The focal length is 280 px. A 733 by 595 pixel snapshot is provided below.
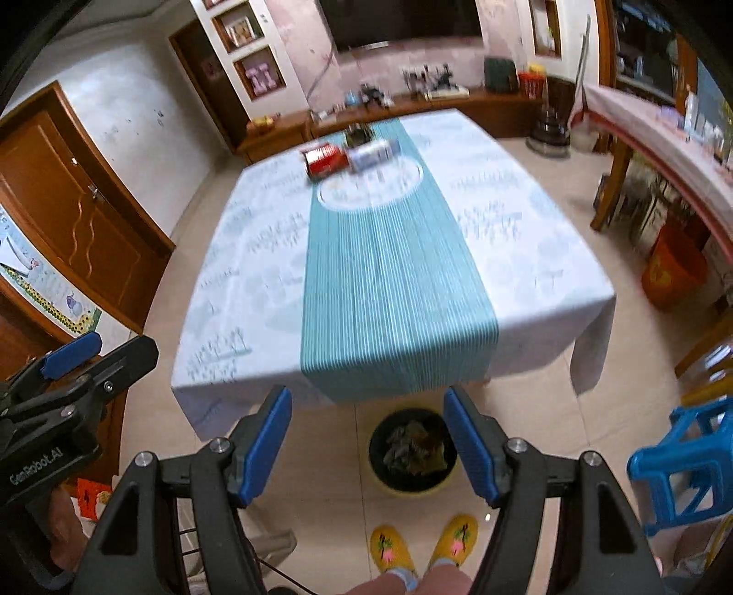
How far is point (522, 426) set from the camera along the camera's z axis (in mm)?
737

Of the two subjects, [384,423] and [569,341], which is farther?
[384,423]

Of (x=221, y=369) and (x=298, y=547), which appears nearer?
(x=221, y=369)

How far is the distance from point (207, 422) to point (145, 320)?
178.5 cm

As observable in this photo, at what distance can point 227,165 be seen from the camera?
8.826 feet

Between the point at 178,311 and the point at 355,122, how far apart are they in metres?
1.653

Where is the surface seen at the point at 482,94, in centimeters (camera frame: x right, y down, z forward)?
(81.6, -156.3, 140.3)

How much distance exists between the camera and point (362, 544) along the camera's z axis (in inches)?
26.22

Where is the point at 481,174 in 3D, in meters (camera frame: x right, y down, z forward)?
(0.199, -0.246, 0.417)

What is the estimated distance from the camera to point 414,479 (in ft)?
2.138

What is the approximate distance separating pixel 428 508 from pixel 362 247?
0.770m

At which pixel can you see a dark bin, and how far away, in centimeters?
[413,451], 70.6 centimeters

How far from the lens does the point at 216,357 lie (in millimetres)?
350

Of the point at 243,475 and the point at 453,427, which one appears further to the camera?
the point at 453,427

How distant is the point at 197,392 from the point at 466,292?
0.392m

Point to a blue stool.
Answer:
(681,462)

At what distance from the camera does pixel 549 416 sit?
72.2cm

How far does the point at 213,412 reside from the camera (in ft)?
1.331

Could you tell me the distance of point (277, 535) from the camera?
660 mm
